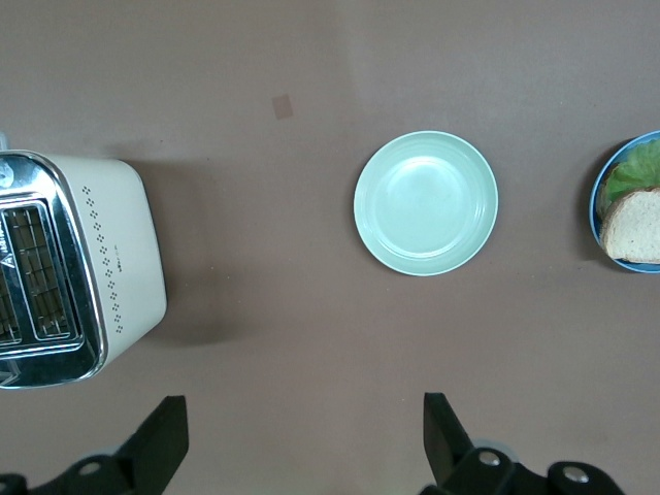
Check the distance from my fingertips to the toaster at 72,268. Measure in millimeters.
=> Right now, the toaster at 72,268 is 357 mm from the gripper tips.
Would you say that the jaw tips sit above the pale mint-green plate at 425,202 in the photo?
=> No.
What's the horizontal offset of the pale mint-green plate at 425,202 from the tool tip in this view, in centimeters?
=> The left-right offset of the pale mint-green plate at 425,202 with respect to the end effector is 14 cm to the right.
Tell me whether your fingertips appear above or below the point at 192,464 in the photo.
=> The fingertips appear above the point at 192,464 in the photo.
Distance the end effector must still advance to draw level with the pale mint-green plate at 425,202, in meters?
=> The approach depth from the fingertips to the pale mint-green plate at 425,202 is about 0.41 m.
